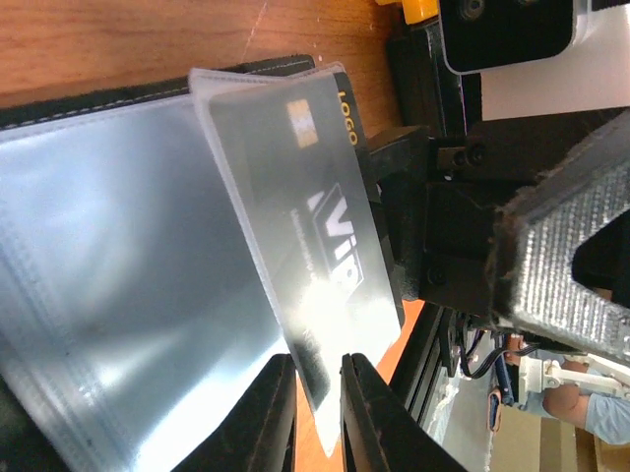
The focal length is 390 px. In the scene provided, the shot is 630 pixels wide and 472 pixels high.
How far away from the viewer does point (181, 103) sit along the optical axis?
0.359 feet

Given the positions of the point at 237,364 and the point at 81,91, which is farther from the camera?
the point at 237,364

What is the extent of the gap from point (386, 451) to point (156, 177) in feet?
0.28

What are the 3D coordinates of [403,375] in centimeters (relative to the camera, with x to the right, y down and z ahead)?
(7.2, 10.9, 30.4)

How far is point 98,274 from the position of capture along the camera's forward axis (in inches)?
3.54

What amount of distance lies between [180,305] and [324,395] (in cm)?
4.8

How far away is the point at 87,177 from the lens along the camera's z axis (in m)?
0.09

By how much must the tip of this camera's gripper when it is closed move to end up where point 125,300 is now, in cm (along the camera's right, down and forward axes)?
(-4.8, -1.9, 0.0)

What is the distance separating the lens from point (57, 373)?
8.2 centimetres

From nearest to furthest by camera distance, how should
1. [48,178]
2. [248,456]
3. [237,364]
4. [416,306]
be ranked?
[248,456] → [48,178] → [237,364] → [416,306]

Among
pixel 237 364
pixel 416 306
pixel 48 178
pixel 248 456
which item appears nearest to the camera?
pixel 248 456

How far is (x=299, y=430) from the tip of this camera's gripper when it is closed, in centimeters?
8.5

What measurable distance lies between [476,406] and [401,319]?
52.9 cm

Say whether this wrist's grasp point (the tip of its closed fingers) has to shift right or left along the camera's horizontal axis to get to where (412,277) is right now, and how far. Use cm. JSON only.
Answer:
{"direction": "right", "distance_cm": 3.7}

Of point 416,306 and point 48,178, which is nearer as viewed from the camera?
point 48,178

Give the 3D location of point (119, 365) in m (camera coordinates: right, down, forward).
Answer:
(-0.047, 0.032, 0.094)

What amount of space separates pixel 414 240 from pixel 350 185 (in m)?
0.05

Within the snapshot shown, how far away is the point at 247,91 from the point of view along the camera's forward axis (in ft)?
0.25

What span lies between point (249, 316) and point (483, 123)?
10.4 cm

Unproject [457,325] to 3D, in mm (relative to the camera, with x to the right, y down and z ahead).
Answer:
(150, 92, 396)

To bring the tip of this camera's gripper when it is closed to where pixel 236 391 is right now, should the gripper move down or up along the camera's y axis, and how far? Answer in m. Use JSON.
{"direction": "down", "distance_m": 0.018}

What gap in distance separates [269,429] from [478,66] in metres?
0.13

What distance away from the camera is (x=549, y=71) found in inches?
4.94

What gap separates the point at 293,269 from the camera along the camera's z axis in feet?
0.29

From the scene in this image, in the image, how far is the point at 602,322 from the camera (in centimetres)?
7.0

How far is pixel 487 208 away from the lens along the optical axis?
0.435 feet
